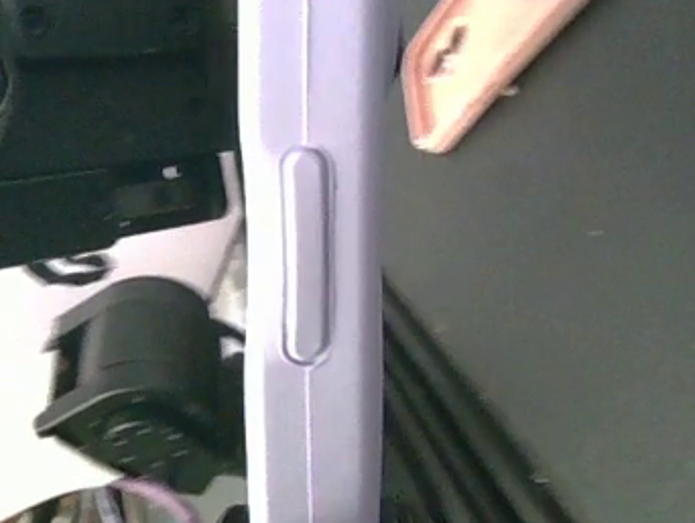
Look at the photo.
(1) distance from camera to the spot at pixel <253, 273>?
a. 7cm
b. 11cm
c. 4cm
Solution: a
(2) What's the range from the camera to the spot at pixel <129, 499>?
a. 329cm
b. 77cm
c. 37cm
d. 159cm
Solution: b
(3) How far away from the viewer does the spot at pixel <295, 121> sit?
a. 6cm
b. 13cm
Solution: a
(4) Tell me the distance from the viewpoint to the spot at pixel <378, 237>.
a. 4cm
b. 7cm
Solution: b
(5) How far is the spot at pixel <295, 121> located from the spot at pixel <129, 499>?
a. 40cm
b. 78cm
Solution: b
(6) How much distance separates the camera from the spot at pixel <366, 405>?
a. 3cm
b. 5cm
c. 7cm
Solution: c
(7) What's the depth to the spot at pixel <665, 505>?
a. 24cm
b. 79cm
c. 43cm
Solution: a
(8) How far is the spot at pixel <529, 139> from me, looking through this camera?
a. 74cm
b. 35cm
c. 335cm
d. 157cm
Solution: b
